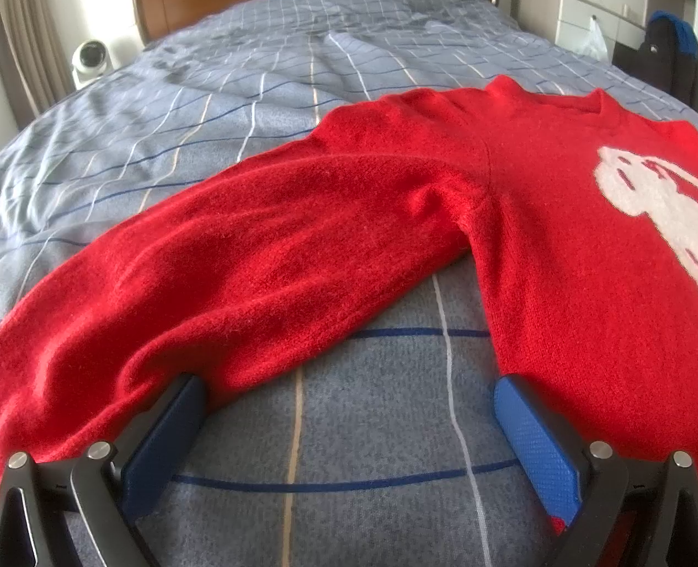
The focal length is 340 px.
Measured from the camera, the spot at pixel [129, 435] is 65mm away.
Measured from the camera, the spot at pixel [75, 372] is 87mm away.
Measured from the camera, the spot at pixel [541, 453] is 66mm away.
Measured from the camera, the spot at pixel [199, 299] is 113mm away.
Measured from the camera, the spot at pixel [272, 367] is 98mm away.
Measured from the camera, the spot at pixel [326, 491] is 74mm away.
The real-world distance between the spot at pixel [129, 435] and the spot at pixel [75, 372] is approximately 47mm.
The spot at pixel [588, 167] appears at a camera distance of 164mm.
